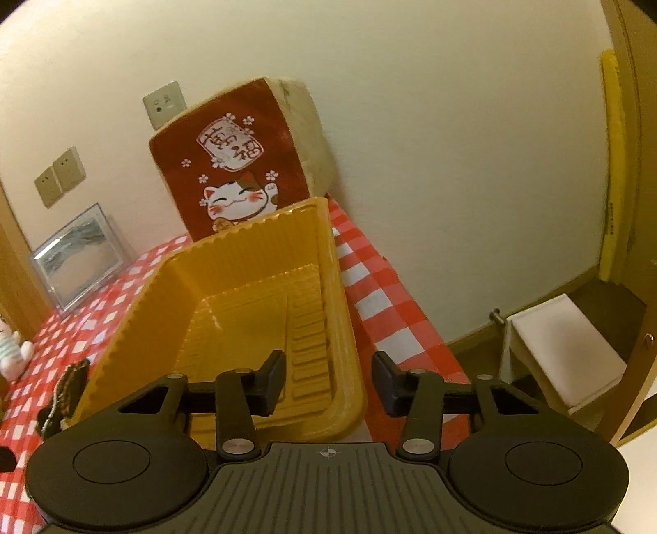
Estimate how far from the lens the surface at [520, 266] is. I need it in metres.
Approx. 0.945 metres.

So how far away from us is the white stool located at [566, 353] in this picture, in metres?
Approx. 0.563 metres.

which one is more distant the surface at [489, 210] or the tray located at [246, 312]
The surface at [489, 210].

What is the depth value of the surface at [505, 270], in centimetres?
Approx. 93.7 centimetres.

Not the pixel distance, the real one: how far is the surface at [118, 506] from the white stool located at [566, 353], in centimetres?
Approx. 82.2 centimetres.

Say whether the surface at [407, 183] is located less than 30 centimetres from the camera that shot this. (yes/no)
No.

